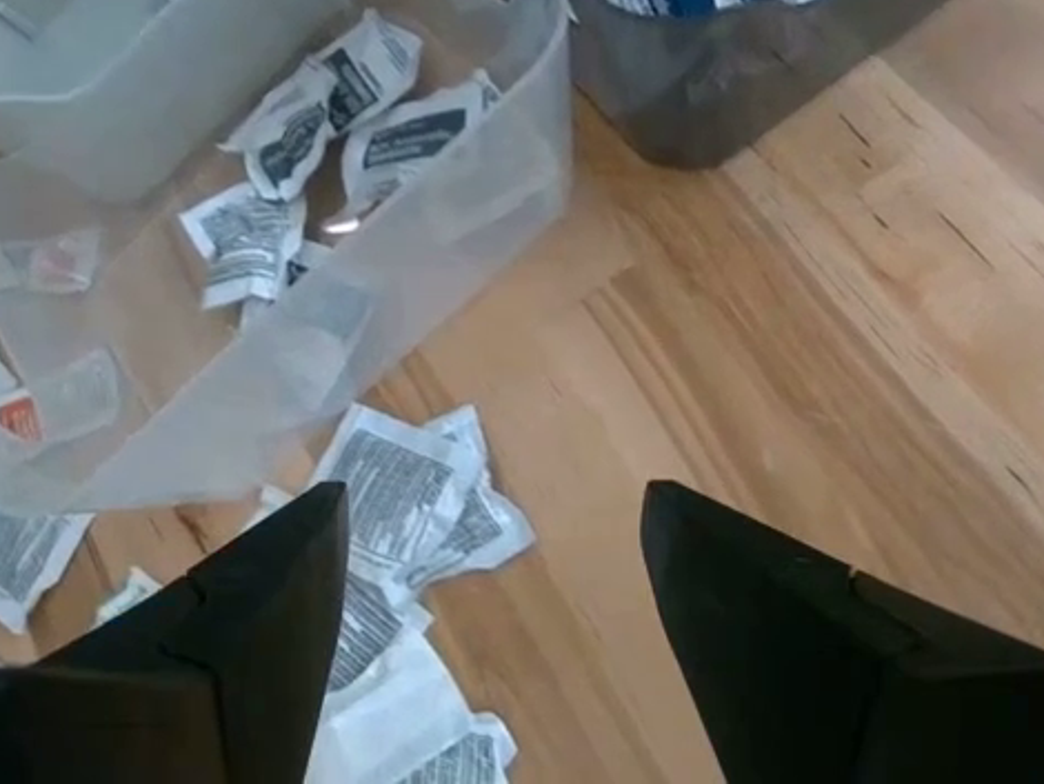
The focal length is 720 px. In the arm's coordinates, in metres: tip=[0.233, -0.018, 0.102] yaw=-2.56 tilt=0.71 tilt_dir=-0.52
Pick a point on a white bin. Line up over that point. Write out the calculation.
White bin: pixel (205, 394)
Where the gripper would land: (614, 543)
Gap right in the image ~ -0.086 m
Gap up in the image ~ 0.033 m
Image right, in the arm's axes = (cos(yaw), sin(yaw)) = (cos(-2.56), sin(-2.56)) = (-0.836, -0.549)
Image up, in the arm's axes = (-sin(yaw), cos(yaw)) = (0.549, -0.836)
Move = gap right * image right + gap up * image up = -0.086 * (-0.836, -0.549) + 0.033 * (0.549, -0.836) = (0.090, 0.020) m
New position = tip + move = (0.233, -0.018) + (0.090, 0.020) = (0.323, 0.002) m
Distance to move = sqrt(0.090**2 + 0.020**2) = 0.092 m
Lined up to begin with (within 0.02 m)? 0.092 >= 0.02, so no
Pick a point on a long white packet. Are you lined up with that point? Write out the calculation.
Long white packet: pixel (407, 471)
Where the gripper would land: (614, 543)
Gap right in the image ~ -0.062 m
Gap up in the image ~ 0.023 m
Image right, in the arm's axes = (cos(yaw), sin(yaw)) = (cos(-2.56), sin(-2.56)) = (-0.836, -0.549)
Image up, in the arm's axes = (-sin(yaw), cos(yaw)) = (0.549, -0.836)
Move = gap right * image right + gap up * image up = -0.062 * (-0.836, -0.549) + 0.023 * (0.549, -0.836) = (0.064, 0.015) m
New position = tip + move = (0.233, -0.018) + (0.064, 0.015) = (0.297, -0.003) m
Distance to move = sqrt(0.064**2 + 0.015**2) = 0.066 m
Lined up (within 0.02 m)? 0.066 >= 0.02, so no
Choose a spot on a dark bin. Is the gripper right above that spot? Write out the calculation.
Dark bin: pixel (694, 81)
Where the gripper would land: (614, 543)
Gap right in the image ~ 0.033 m
Gap up in the image ~ 0.111 m
Image right, in the arm's axes = (cos(yaw), sin(yaw)) = (cos(-2.56), sin(-2.56)) = (-0.836, -0.549)
Image up, in the arm's axes = (-sin(yaw), cos(yaw)) = (0.549, -0.836)
Move = gap right * image right + gap up * image up = 0.033 * (-0.836, -0.549) + 0.111 * (0.549, -0.836) = (0.033, -0.111) m
New position = tip + move = (0.233, -0.018) + (0.033, -0.111) = (0.266, -0.129) m
Distance to move = sqrt(0.033**2 + (-0.111)**2) = 0.116 m
Lined up (within 0.02 m)? 0.116 >= 0.02, so no
